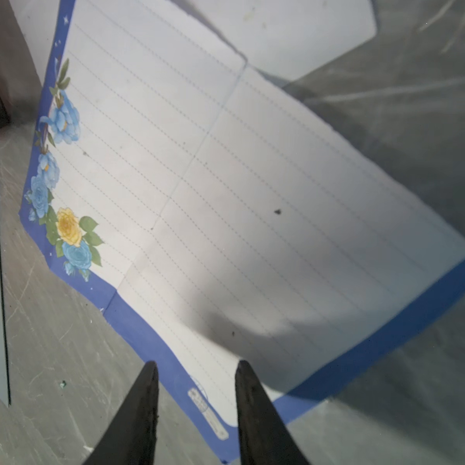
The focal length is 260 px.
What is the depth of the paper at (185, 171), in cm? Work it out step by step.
Physical size ≈ 17.7 cm
Endpoints: (56, 26), (362, 370)
Size in the image = √((362 - 56)² + (370 - 26)²) = 460 px
Depth = focal length · physical size / size in the image = 260 · 17.7 / 460 = 10.0 cm
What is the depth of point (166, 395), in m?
0.134
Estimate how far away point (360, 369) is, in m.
0.088
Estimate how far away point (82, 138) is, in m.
0.122
